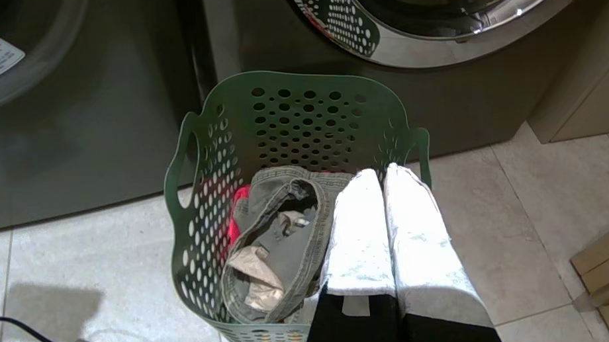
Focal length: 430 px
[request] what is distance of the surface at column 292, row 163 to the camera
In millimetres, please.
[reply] 824 mm.
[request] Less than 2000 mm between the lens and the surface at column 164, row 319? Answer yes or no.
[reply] yes
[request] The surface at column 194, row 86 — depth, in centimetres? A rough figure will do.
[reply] Looks like 71 cm.
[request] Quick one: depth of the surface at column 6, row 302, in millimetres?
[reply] About 756 mm from the camera.
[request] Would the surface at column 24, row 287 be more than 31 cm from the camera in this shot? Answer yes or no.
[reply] yes
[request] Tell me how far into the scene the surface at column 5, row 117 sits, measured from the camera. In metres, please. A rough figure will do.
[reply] About 0.63 m.
